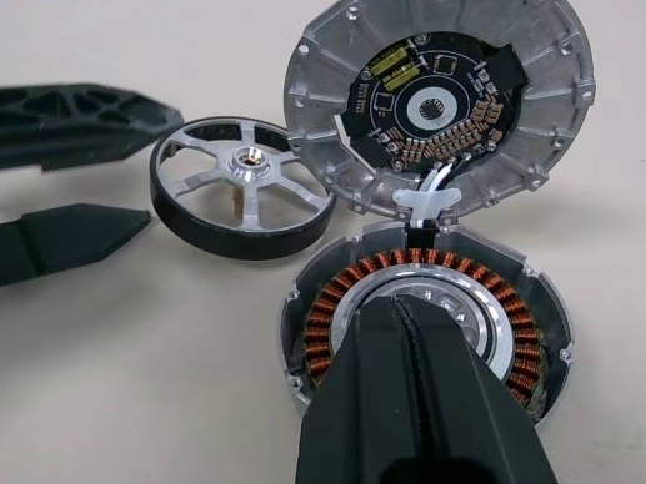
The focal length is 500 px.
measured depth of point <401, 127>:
0.162 m.
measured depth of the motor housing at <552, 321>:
0.157 m.
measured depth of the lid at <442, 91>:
0.151 m.
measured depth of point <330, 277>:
0.180 m.
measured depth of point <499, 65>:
0.143 m.
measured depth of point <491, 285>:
0.170 m.
